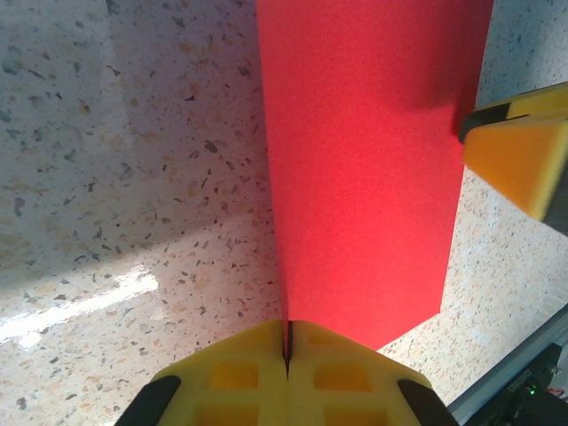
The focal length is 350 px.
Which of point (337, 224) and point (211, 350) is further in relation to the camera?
point (337, 224)

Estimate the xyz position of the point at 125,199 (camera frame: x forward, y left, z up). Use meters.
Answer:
(0.103, 0.047, 0.004)

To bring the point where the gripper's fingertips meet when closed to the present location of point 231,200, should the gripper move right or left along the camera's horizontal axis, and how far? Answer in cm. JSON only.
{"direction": "left", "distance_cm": 2.0}

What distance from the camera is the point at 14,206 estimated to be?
88 mm

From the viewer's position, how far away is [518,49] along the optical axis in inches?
7.63

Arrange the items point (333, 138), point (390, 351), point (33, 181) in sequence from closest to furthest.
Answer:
1. point (33, 181)
2. point (333, 138)
3. point (390, 351)

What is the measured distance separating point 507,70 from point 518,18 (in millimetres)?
26

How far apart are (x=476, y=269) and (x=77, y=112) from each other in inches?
10.25

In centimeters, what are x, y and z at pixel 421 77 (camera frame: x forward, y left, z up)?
(15.6, -6.2, 6.1)

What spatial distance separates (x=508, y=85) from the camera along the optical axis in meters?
0.200

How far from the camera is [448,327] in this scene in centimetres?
25.3

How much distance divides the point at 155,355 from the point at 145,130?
8.0 cm

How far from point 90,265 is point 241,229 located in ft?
0.166

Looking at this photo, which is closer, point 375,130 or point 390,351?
point 375,130

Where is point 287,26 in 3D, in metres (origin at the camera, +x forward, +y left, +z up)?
(0.114, -0.001, 0.062)

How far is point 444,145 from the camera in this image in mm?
181

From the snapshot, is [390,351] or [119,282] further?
[390,351]

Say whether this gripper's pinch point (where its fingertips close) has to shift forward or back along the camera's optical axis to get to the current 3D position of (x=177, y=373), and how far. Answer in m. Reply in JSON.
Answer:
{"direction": "back", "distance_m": 0.029}

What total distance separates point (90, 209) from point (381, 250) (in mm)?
133

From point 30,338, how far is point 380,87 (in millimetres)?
151

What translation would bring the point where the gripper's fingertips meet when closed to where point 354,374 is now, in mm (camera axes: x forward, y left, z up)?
(-24, -13, 2)

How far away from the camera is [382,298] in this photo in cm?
19.1

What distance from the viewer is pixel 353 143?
5.71 inches

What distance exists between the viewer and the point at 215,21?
0.101 m

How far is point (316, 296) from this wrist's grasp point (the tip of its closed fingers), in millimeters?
68

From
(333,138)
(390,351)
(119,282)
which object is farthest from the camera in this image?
(390,351)

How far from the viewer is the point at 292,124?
0.126 metres
